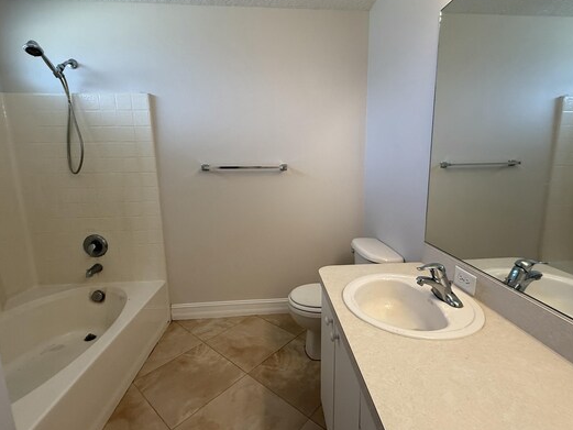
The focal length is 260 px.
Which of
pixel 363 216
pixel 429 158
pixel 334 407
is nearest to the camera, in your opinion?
pixel 334 407

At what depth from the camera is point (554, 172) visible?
713 mm

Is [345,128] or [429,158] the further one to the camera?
[345,128]

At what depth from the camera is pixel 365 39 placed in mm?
1895

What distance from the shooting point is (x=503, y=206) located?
89 cm

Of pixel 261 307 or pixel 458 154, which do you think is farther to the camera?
pixel 261 307

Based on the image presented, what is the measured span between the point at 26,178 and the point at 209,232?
1.28m

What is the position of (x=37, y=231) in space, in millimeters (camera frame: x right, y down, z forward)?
(-1783, 118, 1981)

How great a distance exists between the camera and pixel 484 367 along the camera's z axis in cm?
62

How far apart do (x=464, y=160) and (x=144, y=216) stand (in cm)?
203

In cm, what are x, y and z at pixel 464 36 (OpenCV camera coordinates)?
(70, -70, 100)

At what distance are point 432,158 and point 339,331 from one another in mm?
867

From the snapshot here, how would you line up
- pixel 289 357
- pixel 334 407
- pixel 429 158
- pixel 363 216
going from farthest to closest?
pixel 363 216
pixel 289 357
pixel 429 158
pixel 334 407

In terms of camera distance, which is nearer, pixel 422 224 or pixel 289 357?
pixel 422 224

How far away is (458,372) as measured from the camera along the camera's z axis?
611mm

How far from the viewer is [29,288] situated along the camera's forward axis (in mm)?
1992

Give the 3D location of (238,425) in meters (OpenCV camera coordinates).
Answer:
(-0.23, 1.02, 1.31)

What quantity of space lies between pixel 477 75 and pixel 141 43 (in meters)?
2.02

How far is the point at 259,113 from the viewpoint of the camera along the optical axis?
6.38 feet

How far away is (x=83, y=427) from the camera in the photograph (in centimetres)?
122

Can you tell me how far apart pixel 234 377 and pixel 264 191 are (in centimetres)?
124

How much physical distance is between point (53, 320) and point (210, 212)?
1.25 metres

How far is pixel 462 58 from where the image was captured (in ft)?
3.35
